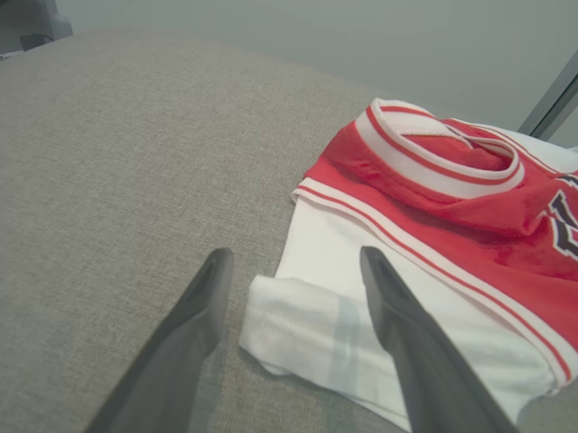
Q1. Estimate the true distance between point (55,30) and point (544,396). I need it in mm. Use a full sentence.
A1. Going straight from point (55,30) to point (544,396) covers 967 mm.

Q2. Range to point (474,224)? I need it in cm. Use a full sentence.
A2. The depth of point (474,224) is 17.2 cm.

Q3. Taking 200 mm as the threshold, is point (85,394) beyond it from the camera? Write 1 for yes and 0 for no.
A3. 0

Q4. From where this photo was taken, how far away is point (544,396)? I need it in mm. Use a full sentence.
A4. From the viewpoint of this photo, point (544,396) is 130 mm away.

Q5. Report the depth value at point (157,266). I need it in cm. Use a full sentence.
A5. Along the camera's viewing axis, point (157,266) is 14.9 cm out.

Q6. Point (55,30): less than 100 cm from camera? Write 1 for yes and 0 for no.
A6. 1

